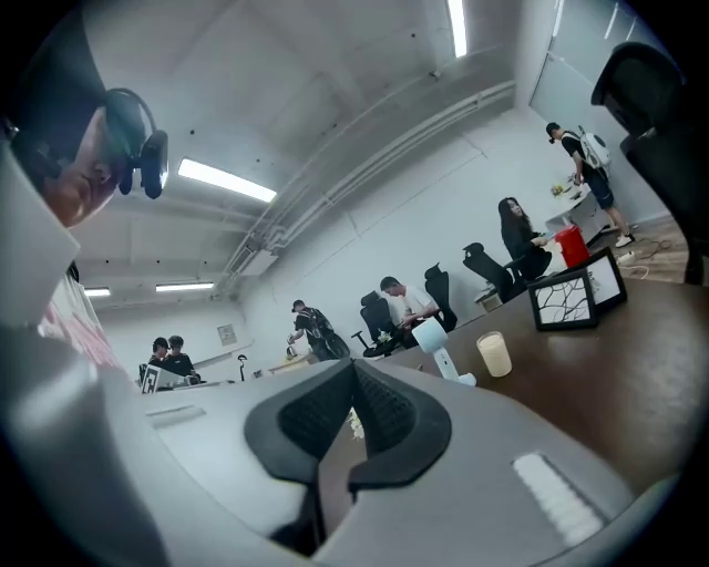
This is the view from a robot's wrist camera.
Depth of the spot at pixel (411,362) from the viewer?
about 0.56 meters
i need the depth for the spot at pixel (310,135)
about 2.19 meters
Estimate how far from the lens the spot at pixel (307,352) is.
about 2.64 meters
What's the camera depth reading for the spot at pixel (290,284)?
about 3.61 meters
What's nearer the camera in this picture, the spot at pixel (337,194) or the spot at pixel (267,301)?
the spot at pixel (337,194)
